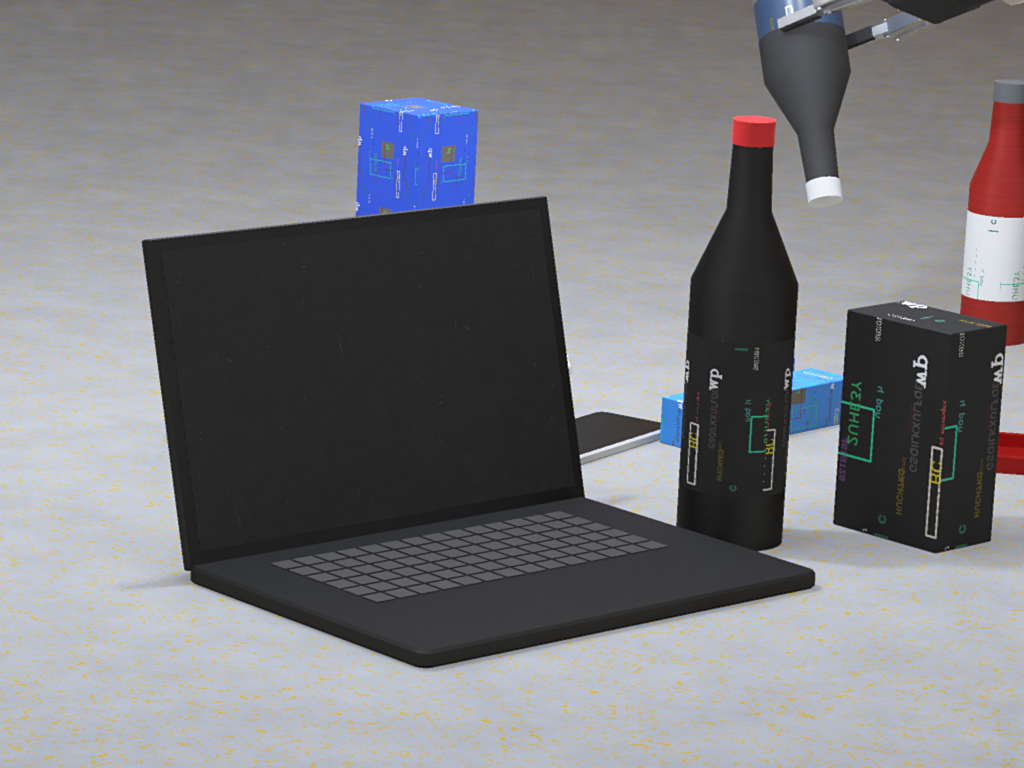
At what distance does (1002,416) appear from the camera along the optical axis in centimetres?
330.1

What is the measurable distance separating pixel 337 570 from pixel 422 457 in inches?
6.36

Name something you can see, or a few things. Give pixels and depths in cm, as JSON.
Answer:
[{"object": "box", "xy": [919, 425], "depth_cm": 285.7}, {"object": "laptop", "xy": [405, 440], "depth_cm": 281.8}]

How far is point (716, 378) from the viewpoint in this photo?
2.82m

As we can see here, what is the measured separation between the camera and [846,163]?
4.51m

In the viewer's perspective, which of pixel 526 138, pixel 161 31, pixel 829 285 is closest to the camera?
pixel 829 285

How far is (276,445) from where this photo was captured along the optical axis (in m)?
2.74

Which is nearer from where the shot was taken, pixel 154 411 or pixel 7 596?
pixel 7 596

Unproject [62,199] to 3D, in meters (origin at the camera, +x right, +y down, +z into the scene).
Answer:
(-0.451, -0.185, 4.058)

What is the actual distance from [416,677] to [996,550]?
1.813 ft

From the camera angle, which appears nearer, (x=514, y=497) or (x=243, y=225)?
(x=514, y=497)

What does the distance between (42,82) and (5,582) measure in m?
2.20

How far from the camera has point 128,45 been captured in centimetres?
514.4

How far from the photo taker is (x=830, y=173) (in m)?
3.47

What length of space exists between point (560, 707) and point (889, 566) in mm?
436

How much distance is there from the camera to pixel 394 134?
342.5cm

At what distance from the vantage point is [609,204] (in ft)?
13.72

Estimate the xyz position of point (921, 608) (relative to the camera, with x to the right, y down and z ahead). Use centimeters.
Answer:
(27.5, 15.1, 271.9)
